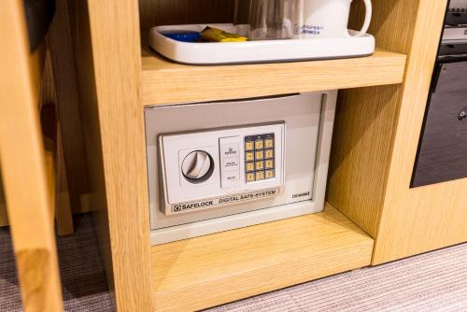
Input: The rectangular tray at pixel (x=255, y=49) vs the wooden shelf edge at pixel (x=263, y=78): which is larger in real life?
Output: The wooden shelf edge is bigger in reality.
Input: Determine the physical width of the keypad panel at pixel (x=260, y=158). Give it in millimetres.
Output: That'd be about 53mm.
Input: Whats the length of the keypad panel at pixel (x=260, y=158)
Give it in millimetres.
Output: Maybe 84mm.
